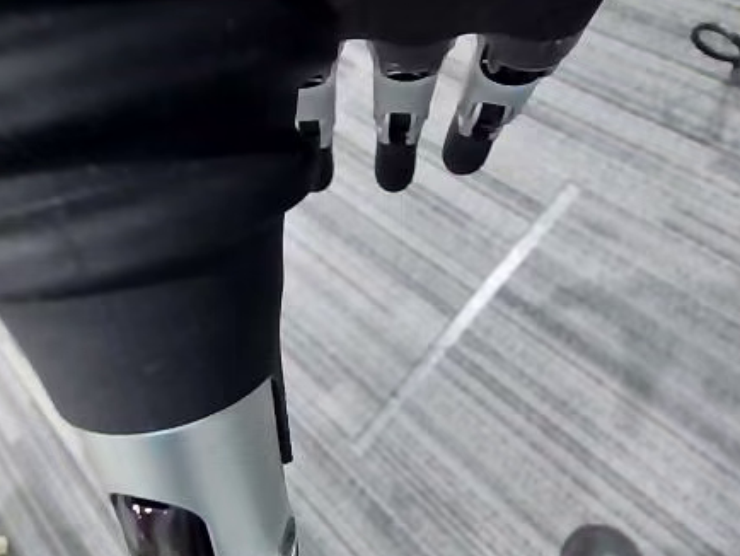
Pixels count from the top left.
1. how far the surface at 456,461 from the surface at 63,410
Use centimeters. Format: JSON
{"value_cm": 45.6}
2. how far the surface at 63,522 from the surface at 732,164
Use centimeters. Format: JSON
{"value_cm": 79.0}
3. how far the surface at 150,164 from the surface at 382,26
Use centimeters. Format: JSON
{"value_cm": 4.2}
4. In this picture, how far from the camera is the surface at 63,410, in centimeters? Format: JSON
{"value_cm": 6.5}
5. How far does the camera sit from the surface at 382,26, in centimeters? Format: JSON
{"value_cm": 7.7}
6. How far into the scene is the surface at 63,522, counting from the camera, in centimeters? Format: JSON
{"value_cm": 57.6}
